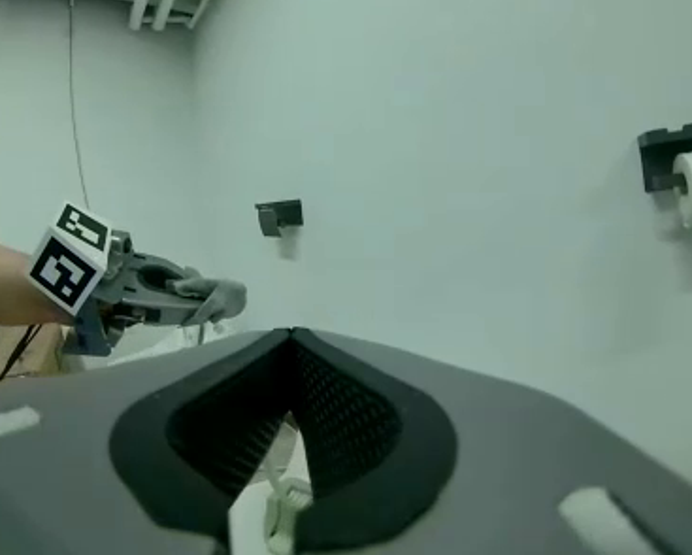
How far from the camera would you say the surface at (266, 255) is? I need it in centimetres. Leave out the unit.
127

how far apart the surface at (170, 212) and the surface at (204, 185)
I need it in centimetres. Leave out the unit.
31

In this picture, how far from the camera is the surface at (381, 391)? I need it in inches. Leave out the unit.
3

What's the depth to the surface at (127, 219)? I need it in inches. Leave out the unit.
57

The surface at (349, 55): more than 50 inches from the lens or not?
no

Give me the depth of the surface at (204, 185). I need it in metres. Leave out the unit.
1.63

